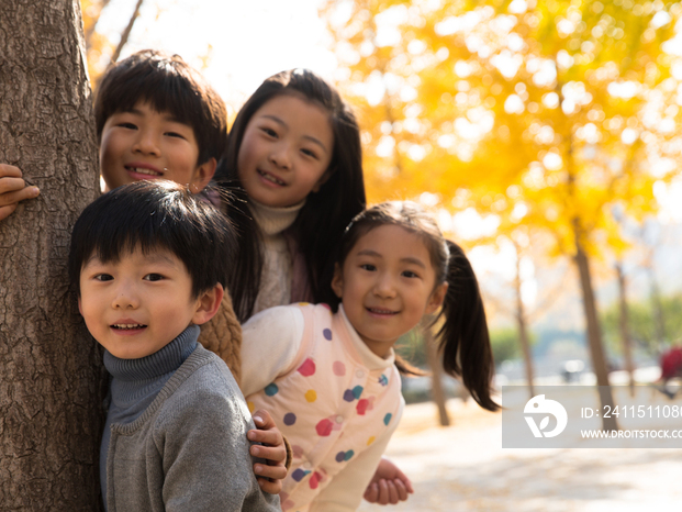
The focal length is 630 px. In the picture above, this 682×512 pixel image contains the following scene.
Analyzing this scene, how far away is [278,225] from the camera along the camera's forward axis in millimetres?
2536

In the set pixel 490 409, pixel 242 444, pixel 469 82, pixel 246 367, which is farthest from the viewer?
pixel 469 82

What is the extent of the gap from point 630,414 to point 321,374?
877 centimetres

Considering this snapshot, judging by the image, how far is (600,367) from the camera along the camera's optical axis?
27.0 ft

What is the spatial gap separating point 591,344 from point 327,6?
20.4 ft

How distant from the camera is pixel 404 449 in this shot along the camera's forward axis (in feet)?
28.4

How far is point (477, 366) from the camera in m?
2.89

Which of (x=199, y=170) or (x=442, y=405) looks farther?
(x=442, y=405)

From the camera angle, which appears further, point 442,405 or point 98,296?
point 442,405

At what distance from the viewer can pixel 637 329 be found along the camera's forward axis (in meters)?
34.8

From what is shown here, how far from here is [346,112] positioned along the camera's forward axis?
2.69m

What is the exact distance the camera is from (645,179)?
7.91 m

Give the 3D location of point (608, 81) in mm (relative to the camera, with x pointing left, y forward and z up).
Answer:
(-3149, 7433, 2047)

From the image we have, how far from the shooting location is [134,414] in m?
1.45

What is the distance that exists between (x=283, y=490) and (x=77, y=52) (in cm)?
151

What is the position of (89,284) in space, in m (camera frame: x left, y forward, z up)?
(0.57, 1.41, -0.06)

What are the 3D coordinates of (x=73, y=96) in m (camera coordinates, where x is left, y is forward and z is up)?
(0.71, 1.65, 0.42)

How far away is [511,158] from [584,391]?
10367 mm

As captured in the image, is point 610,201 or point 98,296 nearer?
point 98,296

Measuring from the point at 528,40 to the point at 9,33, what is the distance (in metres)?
7.10

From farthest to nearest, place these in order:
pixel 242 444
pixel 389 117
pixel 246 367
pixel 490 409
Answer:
pixel 389 117, pixel 490 409, pixel 246 367, pixel 242 444

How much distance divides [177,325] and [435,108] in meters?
7.20

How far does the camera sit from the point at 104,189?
2.10 m
